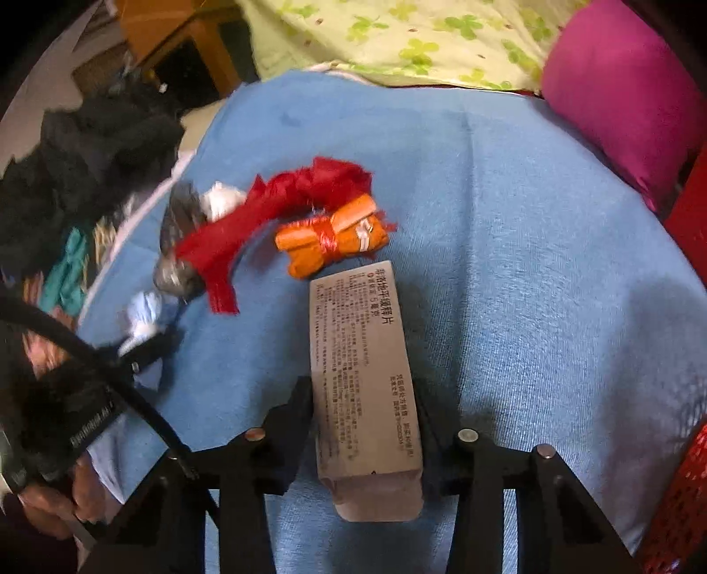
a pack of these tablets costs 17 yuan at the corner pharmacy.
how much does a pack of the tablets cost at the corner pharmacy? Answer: a pack costs 17 yuan.
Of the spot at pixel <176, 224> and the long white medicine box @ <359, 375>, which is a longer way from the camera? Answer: the spot at pixel <176, 224>
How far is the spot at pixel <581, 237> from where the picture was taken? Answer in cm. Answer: roughly 13.9 centimetres
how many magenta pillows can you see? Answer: just one
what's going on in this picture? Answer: a black gripper is around a pale printed box on a blue cloth, with some red fabric, an orange packet and other small items lying nearby.
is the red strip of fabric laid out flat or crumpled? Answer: crumpled
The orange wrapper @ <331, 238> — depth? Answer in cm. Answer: roughly 16.4 centimetres
